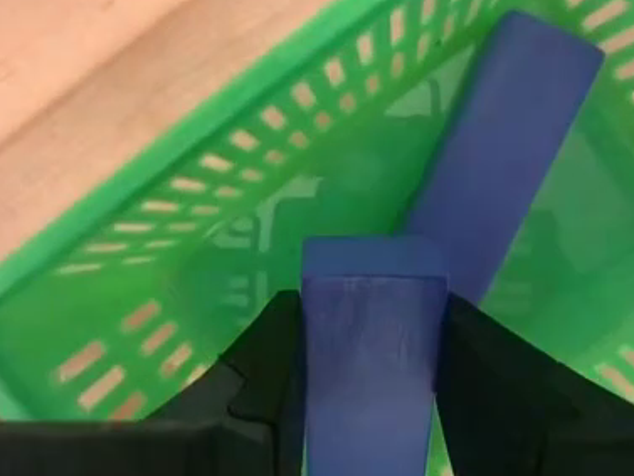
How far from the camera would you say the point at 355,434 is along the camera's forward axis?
4.15 inches

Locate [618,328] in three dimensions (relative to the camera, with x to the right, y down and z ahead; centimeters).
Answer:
(8.5, 2.6, 15.2)

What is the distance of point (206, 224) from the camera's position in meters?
0.142

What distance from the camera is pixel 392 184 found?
0.150 m

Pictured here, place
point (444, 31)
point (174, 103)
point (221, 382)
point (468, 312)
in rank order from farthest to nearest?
point (174, 103) → point (444, 31) → point (468, 312) → point (221, 382)

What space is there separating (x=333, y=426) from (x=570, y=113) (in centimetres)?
9.3

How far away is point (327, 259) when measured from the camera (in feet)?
0.329

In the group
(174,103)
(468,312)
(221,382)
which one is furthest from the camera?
(174,103)

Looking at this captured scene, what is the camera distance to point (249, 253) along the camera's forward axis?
15.5cm

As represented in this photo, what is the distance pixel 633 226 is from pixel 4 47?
7.10 inches

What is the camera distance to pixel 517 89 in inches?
5.19

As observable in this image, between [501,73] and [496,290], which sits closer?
[501,73]

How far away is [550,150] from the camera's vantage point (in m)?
0.133

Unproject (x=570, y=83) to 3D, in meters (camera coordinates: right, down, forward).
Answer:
(0.062, -0.038, 0.130)

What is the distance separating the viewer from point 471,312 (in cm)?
9.6

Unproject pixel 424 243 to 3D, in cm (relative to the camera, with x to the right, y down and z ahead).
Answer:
(2.1, 0.1, 10.6)

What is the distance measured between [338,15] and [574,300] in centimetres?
10.7

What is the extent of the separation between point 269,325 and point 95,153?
9.1 cm

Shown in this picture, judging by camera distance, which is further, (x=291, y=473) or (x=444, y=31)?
(x=444, y=31)

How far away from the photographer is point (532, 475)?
0.063m

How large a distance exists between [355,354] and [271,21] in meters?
0.094

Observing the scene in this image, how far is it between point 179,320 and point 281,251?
0.117ft

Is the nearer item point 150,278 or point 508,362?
point 508,362
